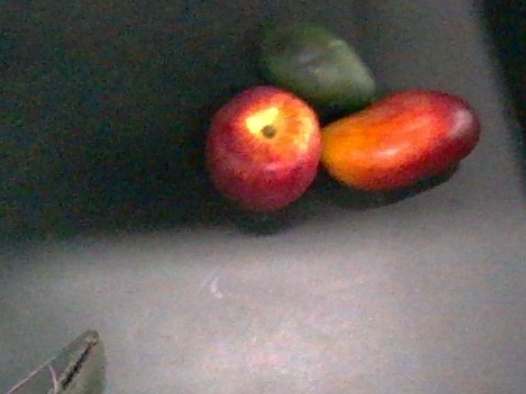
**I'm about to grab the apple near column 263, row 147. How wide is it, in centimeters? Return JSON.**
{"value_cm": 7.5}

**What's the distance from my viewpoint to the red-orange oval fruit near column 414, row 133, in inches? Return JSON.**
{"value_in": 16.8}

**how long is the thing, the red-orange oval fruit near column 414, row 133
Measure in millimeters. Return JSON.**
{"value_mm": 111}

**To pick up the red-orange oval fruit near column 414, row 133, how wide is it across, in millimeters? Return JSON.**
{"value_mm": 63}

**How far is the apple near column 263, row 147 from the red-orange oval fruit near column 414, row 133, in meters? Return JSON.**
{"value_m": 0.107}

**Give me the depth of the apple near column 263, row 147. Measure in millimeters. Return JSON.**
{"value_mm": 395}

